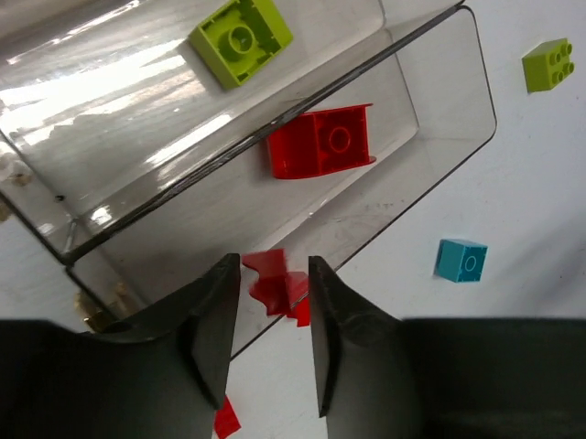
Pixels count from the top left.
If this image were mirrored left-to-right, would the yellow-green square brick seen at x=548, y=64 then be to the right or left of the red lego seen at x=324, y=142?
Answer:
Left.
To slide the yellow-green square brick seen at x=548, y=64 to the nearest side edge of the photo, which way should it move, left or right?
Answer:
Right.
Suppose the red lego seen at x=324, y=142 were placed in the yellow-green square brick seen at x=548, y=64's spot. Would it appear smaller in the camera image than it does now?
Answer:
Yes.
